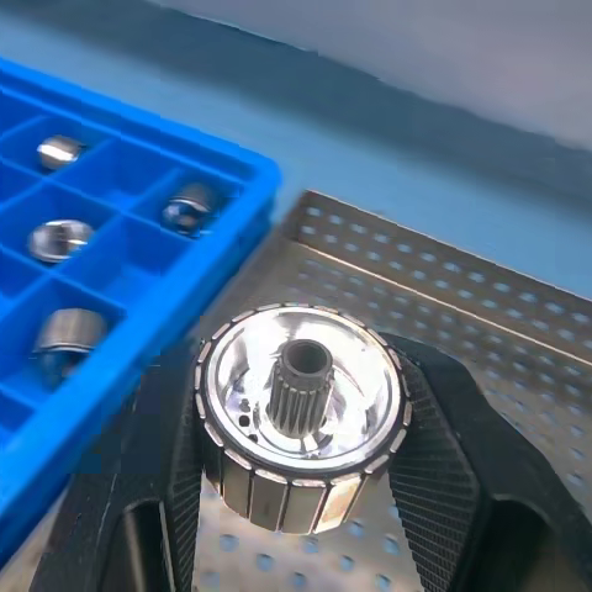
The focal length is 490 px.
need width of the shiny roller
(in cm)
3.2
